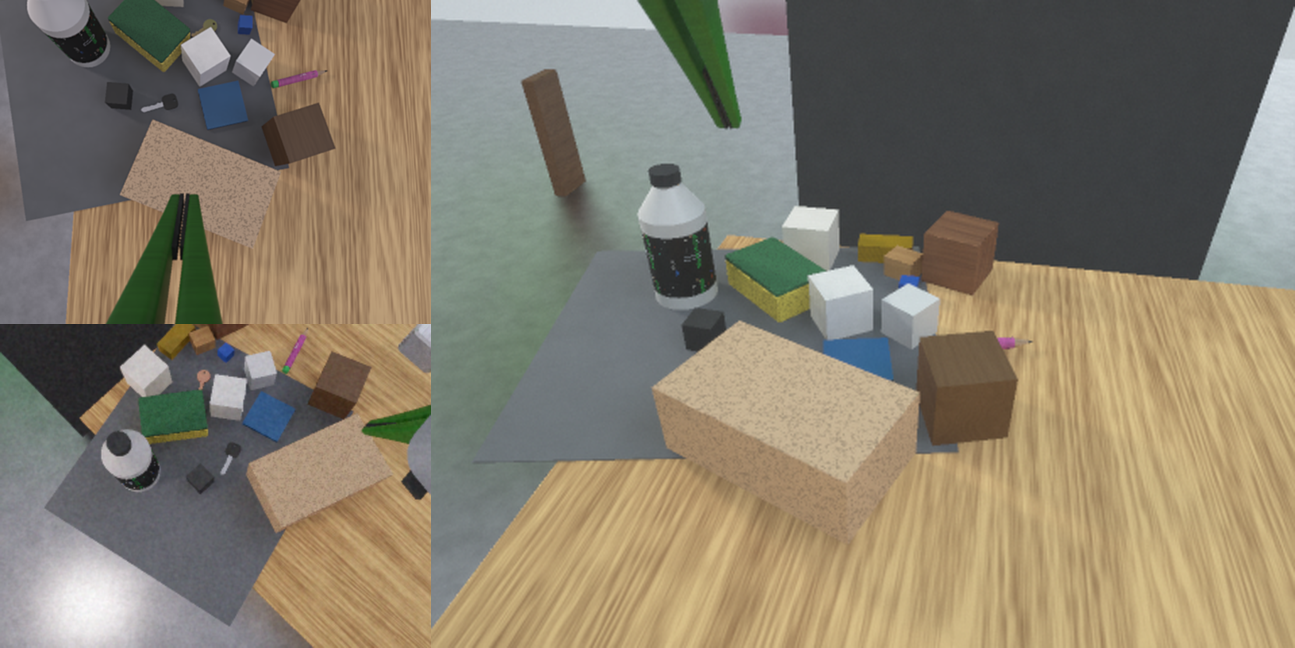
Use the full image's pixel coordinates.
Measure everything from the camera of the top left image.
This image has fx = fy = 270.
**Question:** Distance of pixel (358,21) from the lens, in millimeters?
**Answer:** ~454 mm.

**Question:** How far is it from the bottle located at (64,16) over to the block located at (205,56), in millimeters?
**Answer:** ~175 mm.

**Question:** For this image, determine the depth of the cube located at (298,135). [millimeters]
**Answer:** ~362 mm.

